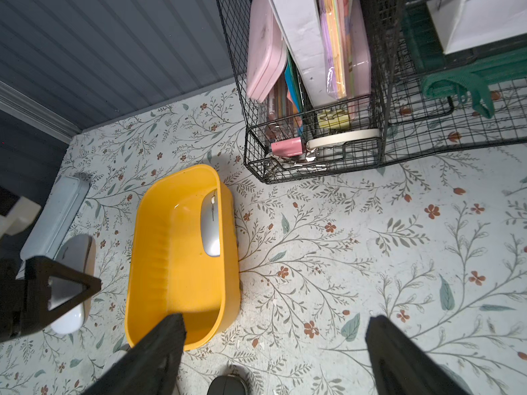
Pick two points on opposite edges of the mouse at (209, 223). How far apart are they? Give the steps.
Actual size ≈ 10.2 cm
Edges: (208, 193), (211, 256)
Apparent size = √((211 − 208)² + (256 − 193)²) = 63 px
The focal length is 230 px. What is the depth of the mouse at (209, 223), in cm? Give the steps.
Depth = focal length × actual size / apparent size = 230 × 10.2 / 63 = 37.2 cm
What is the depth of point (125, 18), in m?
0.428
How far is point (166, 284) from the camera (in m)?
0.378
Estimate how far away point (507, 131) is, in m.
0.283
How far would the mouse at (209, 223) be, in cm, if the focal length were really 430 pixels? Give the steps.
Depth = focal length × actual size / apparent size = 430 × 10.2 / 63 = 69.6 cm
